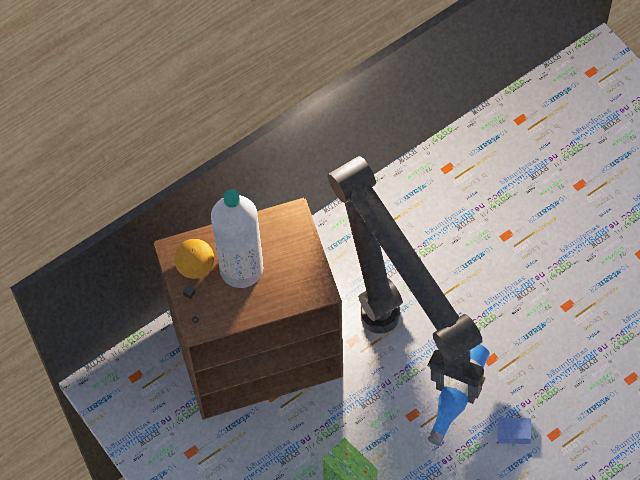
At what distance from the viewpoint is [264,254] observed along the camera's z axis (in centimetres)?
355.5

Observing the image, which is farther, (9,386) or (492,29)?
(9,386)

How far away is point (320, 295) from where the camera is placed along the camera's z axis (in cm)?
351.3

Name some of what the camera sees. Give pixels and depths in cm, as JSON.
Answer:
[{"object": "box", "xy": [514, 430], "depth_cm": 378.1}]

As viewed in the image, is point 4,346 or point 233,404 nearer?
point 233,404

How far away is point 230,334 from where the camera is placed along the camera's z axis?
348.3 centimetres

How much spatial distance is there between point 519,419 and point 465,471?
161mm

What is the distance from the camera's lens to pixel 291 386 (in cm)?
386.2

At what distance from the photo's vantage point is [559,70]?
4.21 m

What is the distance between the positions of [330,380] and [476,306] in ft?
1.22

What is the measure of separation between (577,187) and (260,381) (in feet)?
2.85

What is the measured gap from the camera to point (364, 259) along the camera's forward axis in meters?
3.71

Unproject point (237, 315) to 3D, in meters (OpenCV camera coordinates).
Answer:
(-0.164, 0.150, 3.497)

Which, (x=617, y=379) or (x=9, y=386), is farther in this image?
(x=9, y=386)

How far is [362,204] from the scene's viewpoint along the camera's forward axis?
11.533 ft

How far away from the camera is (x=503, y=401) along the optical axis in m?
3.84

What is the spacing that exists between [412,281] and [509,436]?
0.51 m

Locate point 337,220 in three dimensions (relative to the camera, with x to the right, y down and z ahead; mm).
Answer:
(40, -45, 4045)
